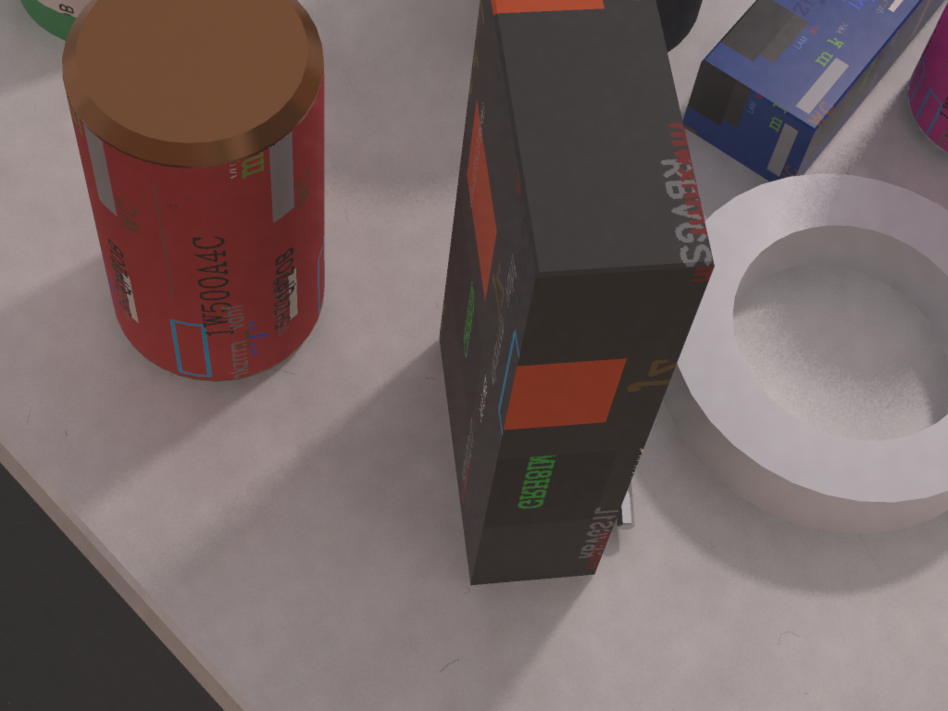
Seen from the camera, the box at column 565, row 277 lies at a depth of 0.34 metres.
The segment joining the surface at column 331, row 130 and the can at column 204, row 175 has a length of 0.15 metres.
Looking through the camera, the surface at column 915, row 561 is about 0.50 metres away.
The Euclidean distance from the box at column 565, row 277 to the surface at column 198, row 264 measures 0.15 metres.
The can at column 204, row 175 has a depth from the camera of 0.41 metres.
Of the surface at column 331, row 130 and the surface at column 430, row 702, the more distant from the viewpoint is the surface at column 331, row 130.
